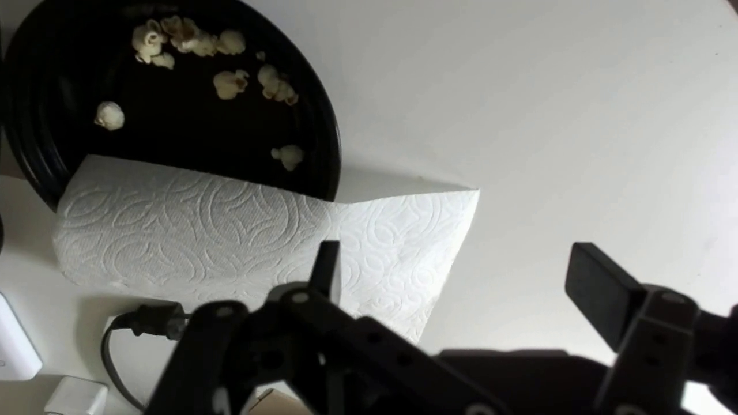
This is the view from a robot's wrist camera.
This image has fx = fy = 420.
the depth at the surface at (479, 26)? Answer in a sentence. From the lens, the surface at (479, 26) is about 25.1 cm away.
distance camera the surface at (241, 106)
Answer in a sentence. The surface at (241, 106) lies at roughly 27.0 cm from the camera.
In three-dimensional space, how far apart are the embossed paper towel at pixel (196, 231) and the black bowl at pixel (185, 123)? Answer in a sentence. A straight line from the embossed paper towel at pixel (196, 231) to the black bowl at pixel (185, 123) would be 7.3 cm long.
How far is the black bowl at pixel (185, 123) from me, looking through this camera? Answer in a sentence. The camera is separated from the black bowl at pixel (185, 123) by 27.5 cm.
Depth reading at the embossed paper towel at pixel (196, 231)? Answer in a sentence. Looking through the camera, the embossed paper towel at pixel (196, 231) is about 25.7 cm away.
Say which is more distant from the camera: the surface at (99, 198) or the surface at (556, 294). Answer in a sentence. Comparing how far the surface at (99, 198) and the surface at (556, 294) are from the camera, the farther is the surface at (556, 294).
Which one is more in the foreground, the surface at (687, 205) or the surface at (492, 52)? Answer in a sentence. Of the surface at (687, 205) and the surface at (492, 52), the lower depth value goes to the surface at (492, 52).
